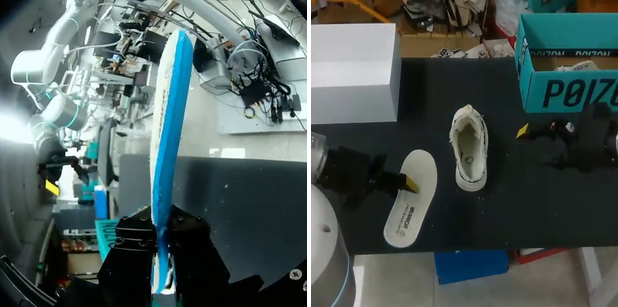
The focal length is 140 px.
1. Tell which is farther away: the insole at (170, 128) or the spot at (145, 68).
the spot at (145, 68)
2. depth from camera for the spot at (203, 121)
around 1.17 m
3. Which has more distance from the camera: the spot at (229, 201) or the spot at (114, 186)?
the spot at (114, 186)
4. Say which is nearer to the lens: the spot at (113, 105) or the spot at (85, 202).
the spot at (85, 202)
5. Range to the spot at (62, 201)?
around 3.91 m
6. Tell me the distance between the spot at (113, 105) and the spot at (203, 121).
around 2.70 m
